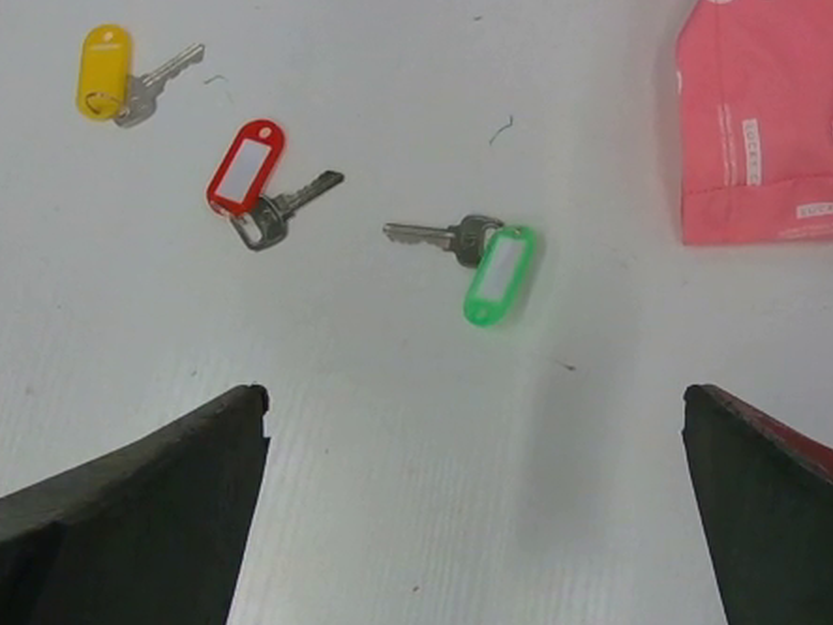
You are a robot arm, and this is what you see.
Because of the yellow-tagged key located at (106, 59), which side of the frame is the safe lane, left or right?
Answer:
right
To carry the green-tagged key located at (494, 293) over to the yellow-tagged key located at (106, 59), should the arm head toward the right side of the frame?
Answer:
no
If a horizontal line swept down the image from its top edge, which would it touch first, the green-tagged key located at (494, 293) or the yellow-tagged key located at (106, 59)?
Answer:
the yellow-tagged key
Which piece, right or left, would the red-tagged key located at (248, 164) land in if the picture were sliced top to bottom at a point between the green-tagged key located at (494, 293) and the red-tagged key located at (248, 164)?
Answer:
left
